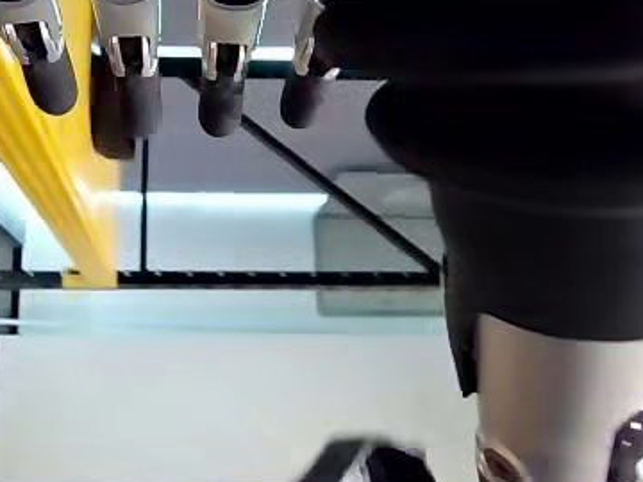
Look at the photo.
Operator: Give me the depth of the surface at (x=140, y=45). Give it in centimetres. Digits only.
Robot: 15.6
Operator: Straight-line distance, the surface at (x=618, y=232) to the surface at (x=609, y=425)? Give it in centimetres. Digits only.
Robot: 5.8
Operator: What's the distance to the surface at (x=247, y=15) from the camera position? Give it in centimetres. Digits only.
Robot: 15.9
Operator: The surface at (x=150, y=22) and the surface at (x=545, y=391): which is further from the camera?
Robot: surface at (x=150, y=22)
Operator: Is the distance from the camera to the surface at (x=300, y=59) greater than the distance to the surface at (x=609, y=425)?
Robot: yep
Operator: What distance is the surface at (x=618, y=232) from the camera at? Give it in centimetres. Digits only.
Robot: 8.8
Operator: Taking depth into account, what's the distance between the surface at (x=247, y=15) and the surface at (x=300, y=59)? Give it in centimetres. Digits only.
Robot: 2.3
